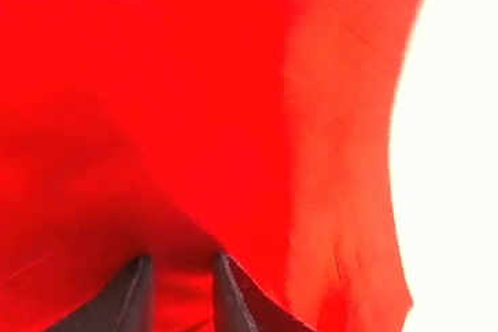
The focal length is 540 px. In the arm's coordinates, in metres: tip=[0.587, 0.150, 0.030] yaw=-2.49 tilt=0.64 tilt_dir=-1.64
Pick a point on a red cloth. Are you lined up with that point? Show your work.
Red cloth: pixel (10, 67)
Going straight down, the gripper lands at: (178, 262)
Gap right in the image ~ -0.038 m
Gap up in the image ~ 0.056 m
Image right, in the arm's axes = (cos(yaw), sin(yaw)) = (cos(-2.49), sin(-2.49)) = (-0.795, -0.606)
Image up, in the arm's axes = (-sin(yaw), cos(yaw)) = (0.606, -0.795)
Move = gap right * image right + gap up * image up = -0.038 * (-0.795, -0.606) + 0.056 * (0.606, -0.795) = (0.064, -0.021) m
Goal = tip + move = (0.587, 0.150) + (0.064, -0.021) = (0.651, 0.129) m
Length of the move = sqrt(0.064**2 + (-0.021)**2) = 0.067 m
Lined up (within 0.02 m)? 0.067 >= 0.02, so no
